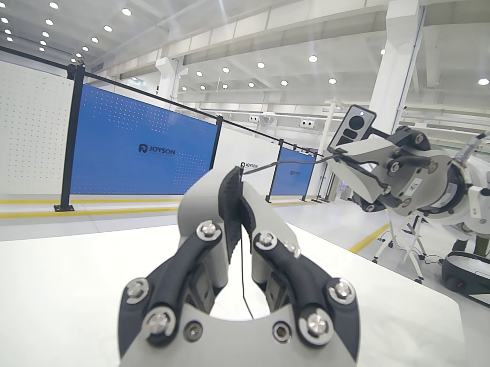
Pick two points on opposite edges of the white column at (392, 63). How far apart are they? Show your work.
True size ~ 47.8 cm
Endpoints: (381, 61), (413, 67)
Size in the image = sqrt((413 - 381)**2 + (67 - 61)**2) = 33 px
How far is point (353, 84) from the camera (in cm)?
577.1
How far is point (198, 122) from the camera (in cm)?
243.5
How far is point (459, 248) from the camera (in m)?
2.30
